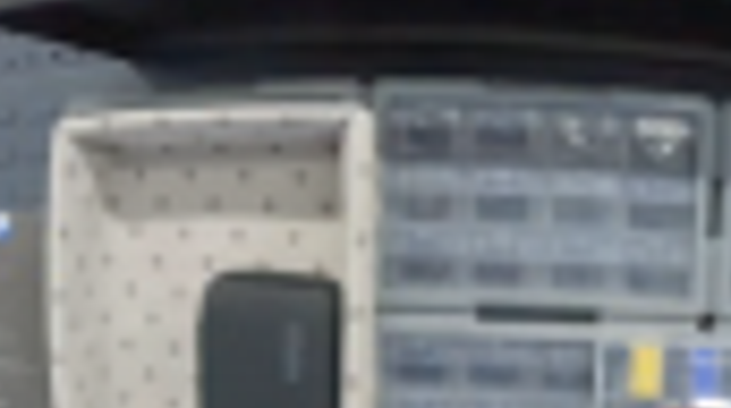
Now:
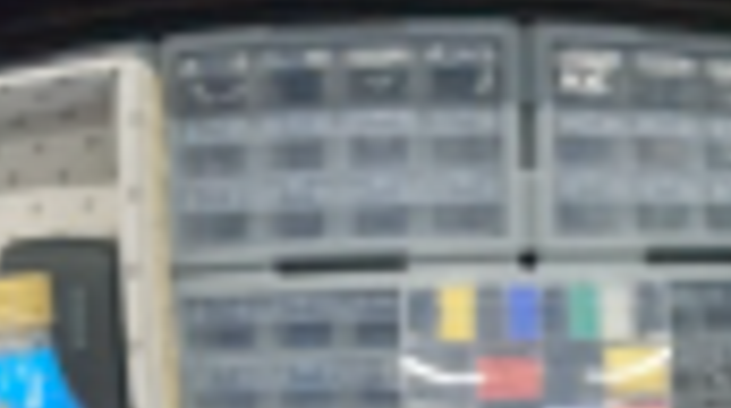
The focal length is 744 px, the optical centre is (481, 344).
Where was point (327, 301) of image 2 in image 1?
[523, 349]
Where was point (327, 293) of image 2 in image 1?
[524, 341]
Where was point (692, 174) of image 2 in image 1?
out of view
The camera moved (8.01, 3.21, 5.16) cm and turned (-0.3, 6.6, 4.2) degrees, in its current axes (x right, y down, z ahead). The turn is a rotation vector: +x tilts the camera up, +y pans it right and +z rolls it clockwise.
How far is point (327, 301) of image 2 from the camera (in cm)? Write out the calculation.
In image 1: (523, 349)
Lens distortion: small
With the camera's turn undone = (523, 349) rotated by (0.3, -6.6, -4.2) degrees = (437, 345)
Shift in x = 437 − 327 = 110 px
Pixels from centre = 437 − 481 = -44 px
Depth = (focal length × move right − pixels from centre × move ahead) / shift = (744 × 8.01 − (-44) × 5.16) / 110 = (5959.44 − (-227.04)) / 110 = 6186.48 / 110 = 56.2 cm
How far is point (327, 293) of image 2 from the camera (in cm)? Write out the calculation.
In image 1: (524, 341)
Lens distortion: small
With the camera's turn undone = (524, 341) rotated by (0.3, -6.6, -4.2) degrees = (438, 337)
Shift in x = 438 − 327 = 111 px
Pixels from centre = 438 − 481 = -43 px
Depth = (focal length × move right − pixels from centre × move ahead) / shift = (744 × 8.01 − (-43) × 5.16) / 111 = (5959.44 − (-221.88)) / 111 = 6181.32 / 111 = 55.7 cm
